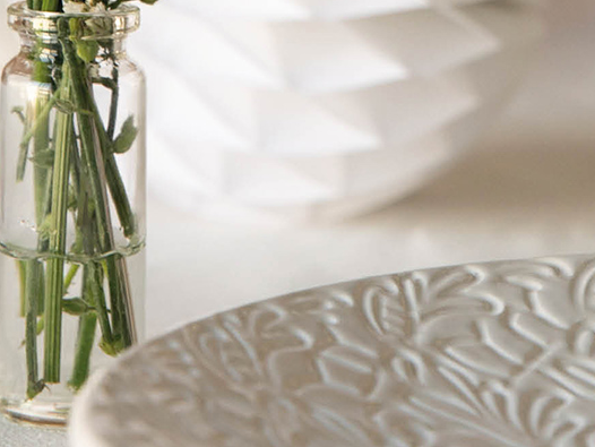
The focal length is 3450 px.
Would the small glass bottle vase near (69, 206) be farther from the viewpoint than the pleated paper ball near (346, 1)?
No.

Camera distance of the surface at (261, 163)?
591 mm.

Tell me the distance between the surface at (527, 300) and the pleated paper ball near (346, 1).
118 mm.

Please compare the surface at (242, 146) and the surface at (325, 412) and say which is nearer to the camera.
The surface at (325, 412).

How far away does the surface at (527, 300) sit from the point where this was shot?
475 mm.

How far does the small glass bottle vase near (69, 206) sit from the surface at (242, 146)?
104 mm.

